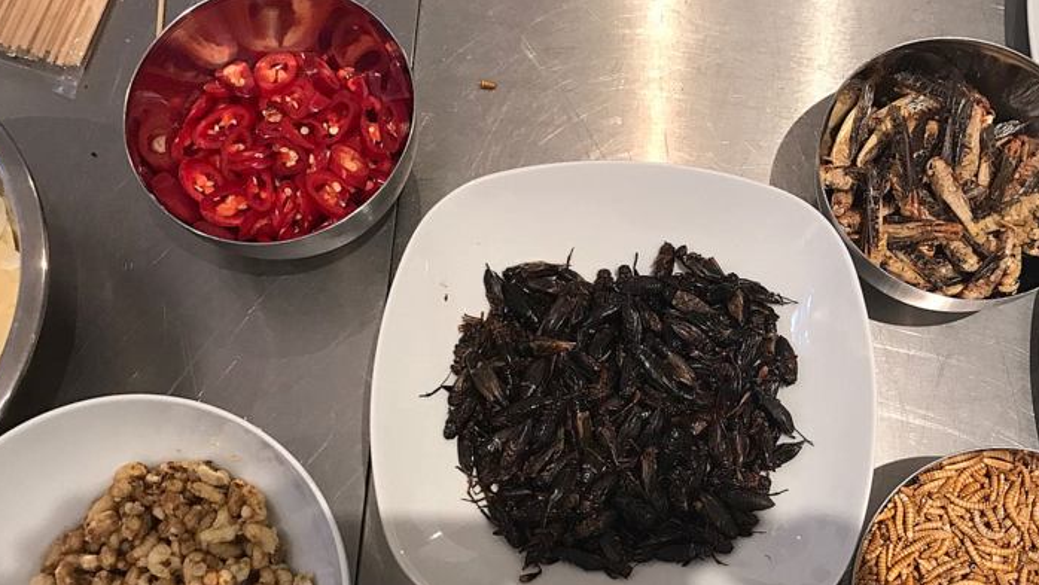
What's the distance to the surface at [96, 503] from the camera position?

16.2 in

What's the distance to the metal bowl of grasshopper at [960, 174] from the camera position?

18.5 in

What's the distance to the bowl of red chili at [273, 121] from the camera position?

17.8 in

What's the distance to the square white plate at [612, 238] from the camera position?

18.2 in

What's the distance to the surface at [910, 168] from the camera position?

18.2 in

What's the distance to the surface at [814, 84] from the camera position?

20.4 in

